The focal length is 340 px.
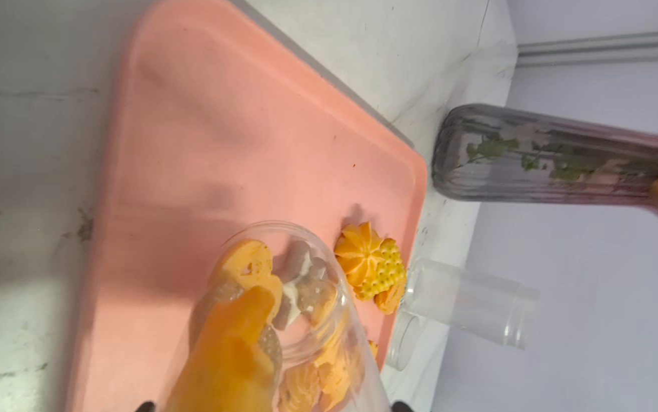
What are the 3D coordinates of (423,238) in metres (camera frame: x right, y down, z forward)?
(0.112, 0.039, 0.442)

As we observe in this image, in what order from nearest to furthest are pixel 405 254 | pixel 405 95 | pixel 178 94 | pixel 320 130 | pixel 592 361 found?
pixel 178 94
pixel 320 130
pixel 405 95
pixel 405 254
pixel 592 361

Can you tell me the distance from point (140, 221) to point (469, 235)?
0.66 meters

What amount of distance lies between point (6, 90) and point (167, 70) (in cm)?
4.9

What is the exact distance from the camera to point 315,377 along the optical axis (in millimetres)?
79

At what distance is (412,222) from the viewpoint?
359 mm

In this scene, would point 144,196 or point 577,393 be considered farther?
point 577,393

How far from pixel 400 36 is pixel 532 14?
0.43 m

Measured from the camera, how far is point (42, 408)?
0.10 m

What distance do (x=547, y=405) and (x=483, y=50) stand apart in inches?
24.28

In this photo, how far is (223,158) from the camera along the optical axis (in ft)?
0.48

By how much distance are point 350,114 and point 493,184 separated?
0.23 m

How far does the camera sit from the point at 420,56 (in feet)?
1.05

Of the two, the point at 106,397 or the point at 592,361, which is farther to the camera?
the point at 592,361

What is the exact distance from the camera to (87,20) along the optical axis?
0.10m

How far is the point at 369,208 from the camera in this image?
0.930 feet

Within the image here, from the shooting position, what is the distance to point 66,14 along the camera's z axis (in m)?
0.09

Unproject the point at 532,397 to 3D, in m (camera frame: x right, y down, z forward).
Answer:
(0.387, 0.351, 0.702)

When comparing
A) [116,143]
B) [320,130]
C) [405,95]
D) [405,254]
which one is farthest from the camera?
[405,254]

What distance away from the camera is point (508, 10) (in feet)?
1.94

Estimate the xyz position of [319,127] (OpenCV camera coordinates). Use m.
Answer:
(-0.008, -0.042, 0.204)

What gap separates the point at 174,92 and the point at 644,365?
819 mm
